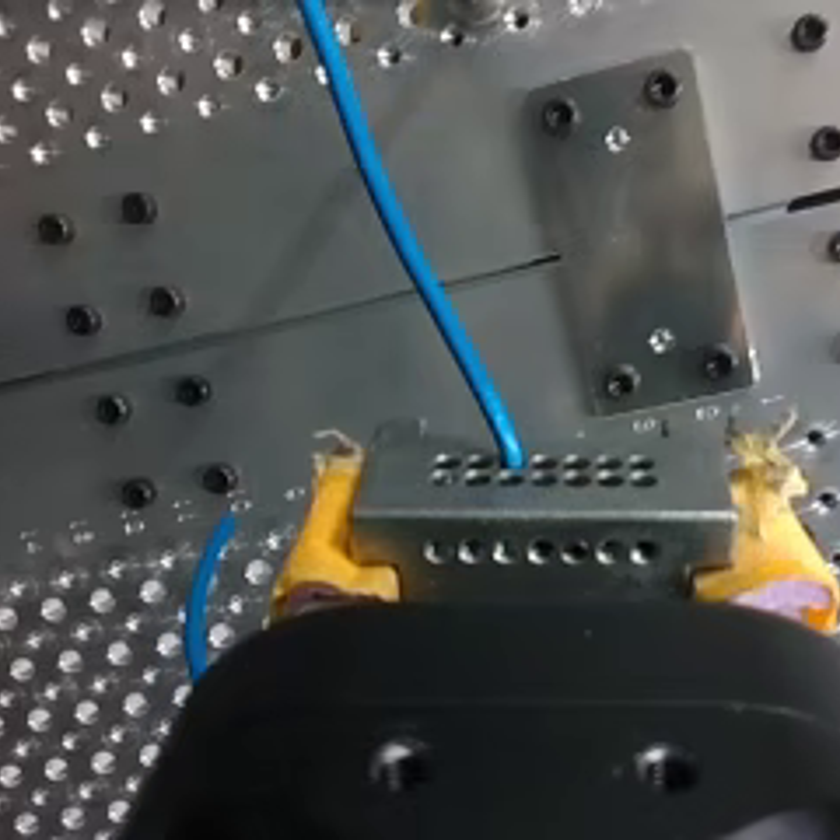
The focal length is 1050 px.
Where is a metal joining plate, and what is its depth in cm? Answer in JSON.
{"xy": [635, 225], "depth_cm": 32.6}
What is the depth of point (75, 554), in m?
0.383
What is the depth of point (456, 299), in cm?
34.4
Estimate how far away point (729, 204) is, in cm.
32.5
